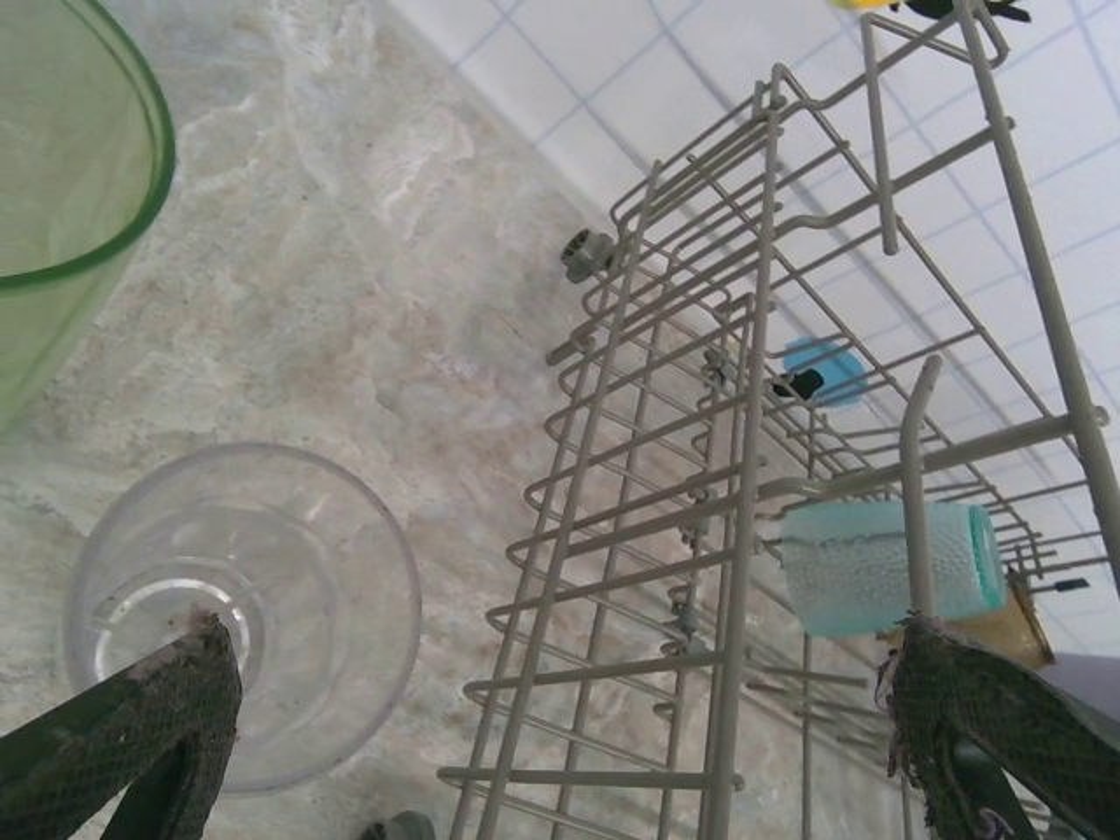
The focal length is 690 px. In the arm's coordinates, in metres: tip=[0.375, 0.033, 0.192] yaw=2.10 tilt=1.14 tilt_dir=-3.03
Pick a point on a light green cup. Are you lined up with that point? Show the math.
Light green cup: pixel (62, 175)
Going straight down, the gripper lands at: (182, 736)
Gap right in the picture ≈ -0.081 m
Gap up in the picture ≈ 0.107 m
Picture right, in the arm's axes = (cos(yaw), sin(yaw)) = (cos(2.10), sin(2.10)) = (-0.505, 0.863)
Picture up, in the arm's axes = (-sin(yaw), cos(yaw)) = (-0.863, -0.505)
Move = gap right × picture right + gap up × picture up = -0.081 × (-0.505, 0.863) + 0.107 × (-0.863, -0.505) = (-0.051, -0.124) m
Target = tip + move = (0.375, 0.033) + (-0.051, -0.124) = (0.324, -0.091) m
Length of the move = √((-0.051)² + (-0.124)²) = 0.134 m
Lined up (within 0.02 m)? 0.134 ≥ 0.02, so no
